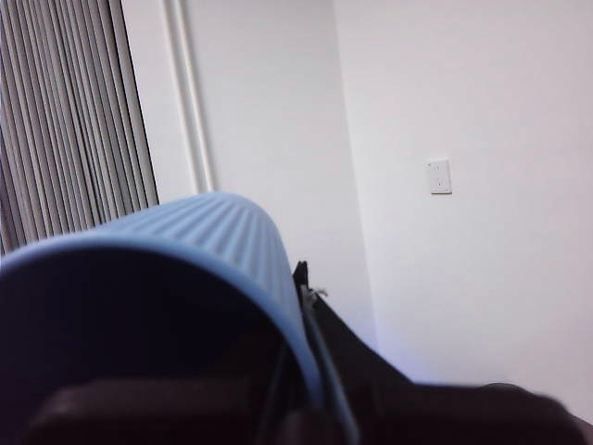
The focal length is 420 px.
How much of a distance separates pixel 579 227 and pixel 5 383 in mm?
921

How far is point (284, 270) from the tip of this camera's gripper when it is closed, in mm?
12

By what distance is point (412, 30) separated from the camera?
1.05 m

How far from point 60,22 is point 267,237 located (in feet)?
4.96

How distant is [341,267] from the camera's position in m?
1.42

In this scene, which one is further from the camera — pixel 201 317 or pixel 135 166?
pixel 135 166

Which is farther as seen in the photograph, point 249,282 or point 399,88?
point 399,88

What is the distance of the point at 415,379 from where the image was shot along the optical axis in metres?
1.37

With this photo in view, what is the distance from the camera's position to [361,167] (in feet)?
4.35

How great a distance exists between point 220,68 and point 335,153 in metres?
0.43

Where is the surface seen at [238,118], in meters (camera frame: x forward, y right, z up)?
(1.252, -0.196, 0.309)

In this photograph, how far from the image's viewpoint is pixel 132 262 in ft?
0.53

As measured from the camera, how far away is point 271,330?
3.96 inches

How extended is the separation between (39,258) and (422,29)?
1106mm

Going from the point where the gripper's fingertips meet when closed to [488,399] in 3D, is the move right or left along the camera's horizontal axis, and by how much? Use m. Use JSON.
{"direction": "right", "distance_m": 0.025}

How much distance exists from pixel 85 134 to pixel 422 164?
1095 mm

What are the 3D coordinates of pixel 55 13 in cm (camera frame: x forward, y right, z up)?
(131.9, -78.6, 65.7)

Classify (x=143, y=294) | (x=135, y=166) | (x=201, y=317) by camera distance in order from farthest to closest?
1. (x=135, y=166)
2. (x=201, y=317)
3. (x=143, y=294)

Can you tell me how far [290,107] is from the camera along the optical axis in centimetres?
127.6

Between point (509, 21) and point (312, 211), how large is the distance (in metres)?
0.74

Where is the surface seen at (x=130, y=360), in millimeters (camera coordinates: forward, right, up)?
(156, -64, -52)

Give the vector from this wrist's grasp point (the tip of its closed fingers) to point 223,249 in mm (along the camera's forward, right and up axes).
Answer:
(-33, -19, 19)

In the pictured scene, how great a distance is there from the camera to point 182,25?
1.18 metres

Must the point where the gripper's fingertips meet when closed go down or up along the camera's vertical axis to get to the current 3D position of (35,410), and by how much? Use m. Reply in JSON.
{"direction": "down", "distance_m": 0.027}

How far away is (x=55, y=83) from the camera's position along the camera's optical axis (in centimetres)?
138.7

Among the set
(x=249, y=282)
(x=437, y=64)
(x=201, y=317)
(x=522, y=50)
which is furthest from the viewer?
(x=437, y=64)

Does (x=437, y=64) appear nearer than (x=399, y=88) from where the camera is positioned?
Yes
